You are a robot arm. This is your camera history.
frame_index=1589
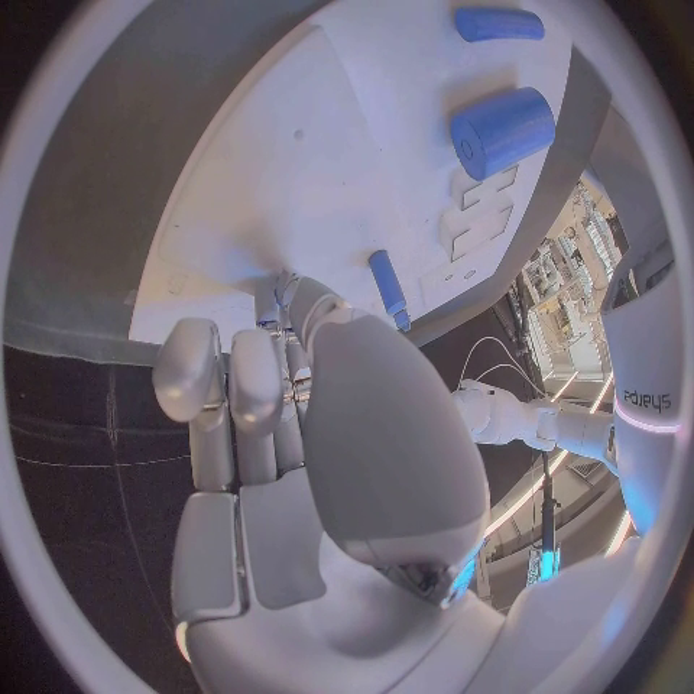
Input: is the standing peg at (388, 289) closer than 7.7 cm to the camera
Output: No
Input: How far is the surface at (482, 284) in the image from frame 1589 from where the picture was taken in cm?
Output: 34.7
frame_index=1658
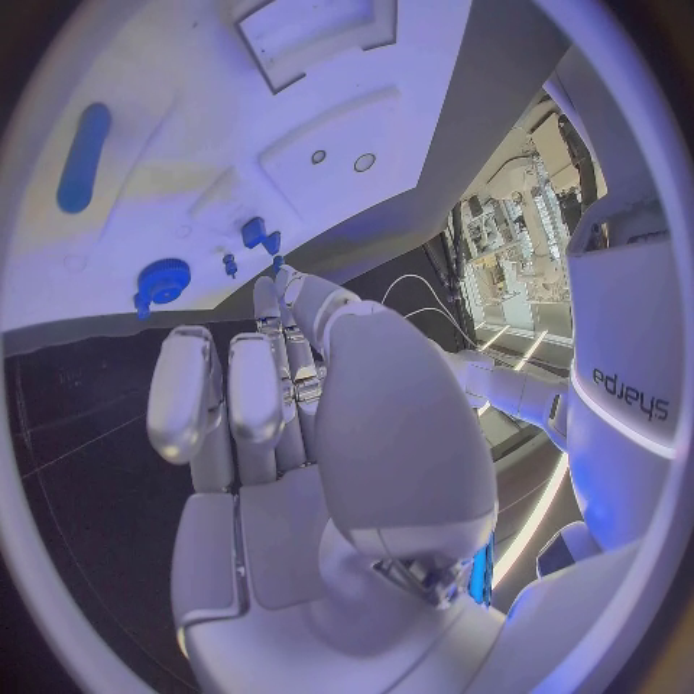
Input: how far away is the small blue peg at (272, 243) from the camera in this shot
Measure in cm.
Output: 20.5
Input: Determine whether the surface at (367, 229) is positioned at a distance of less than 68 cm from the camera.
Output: Yes
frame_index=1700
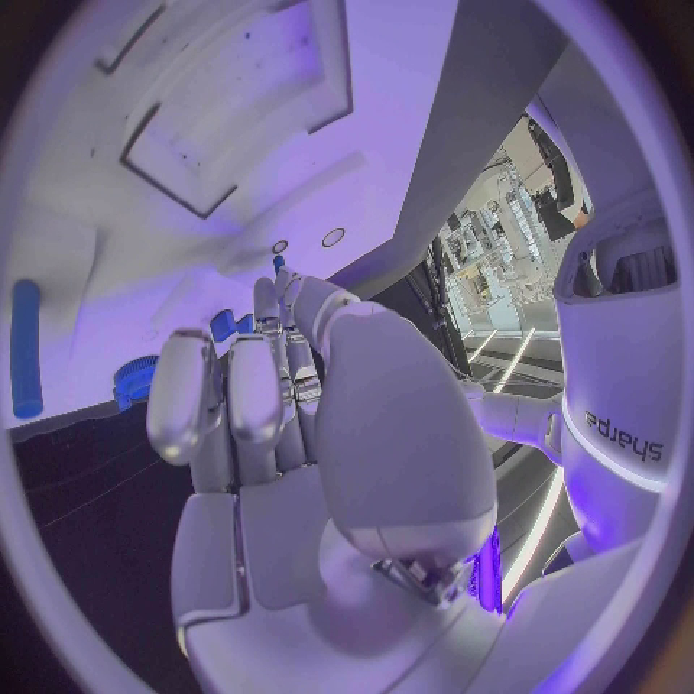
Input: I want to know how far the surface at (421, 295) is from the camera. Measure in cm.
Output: 69.3
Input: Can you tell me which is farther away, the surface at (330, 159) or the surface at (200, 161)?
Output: surface at (330, 159)
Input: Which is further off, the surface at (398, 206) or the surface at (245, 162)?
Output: surface at (398, 206)
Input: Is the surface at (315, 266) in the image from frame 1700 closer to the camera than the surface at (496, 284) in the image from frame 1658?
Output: Yes
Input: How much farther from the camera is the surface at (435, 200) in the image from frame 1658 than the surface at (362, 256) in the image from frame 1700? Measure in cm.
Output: 4.8
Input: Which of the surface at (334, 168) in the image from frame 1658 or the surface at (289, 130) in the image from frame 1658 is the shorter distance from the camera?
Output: surface at (289, 130) in the image from frame 1658
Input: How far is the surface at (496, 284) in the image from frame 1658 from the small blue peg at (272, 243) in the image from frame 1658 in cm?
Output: 333.1
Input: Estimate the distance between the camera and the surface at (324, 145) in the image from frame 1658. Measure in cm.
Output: 12.3
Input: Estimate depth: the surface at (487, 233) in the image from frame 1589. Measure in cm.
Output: 14.3
